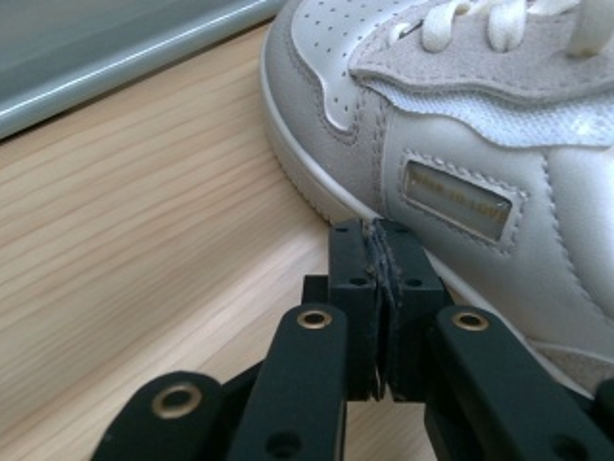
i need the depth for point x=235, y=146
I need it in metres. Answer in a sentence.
Point x=235, y=146 sits 0.141 m from the camera.
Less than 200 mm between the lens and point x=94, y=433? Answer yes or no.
Yes.
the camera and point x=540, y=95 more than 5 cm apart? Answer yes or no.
Yes.
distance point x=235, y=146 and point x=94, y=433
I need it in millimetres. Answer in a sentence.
Going straight from point x=235, y=146 to point x=94, y=433 covers 90 mm.
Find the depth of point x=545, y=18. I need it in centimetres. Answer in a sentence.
From where the picture was taken, point x=545, y=18 is about 7.7 cm away.
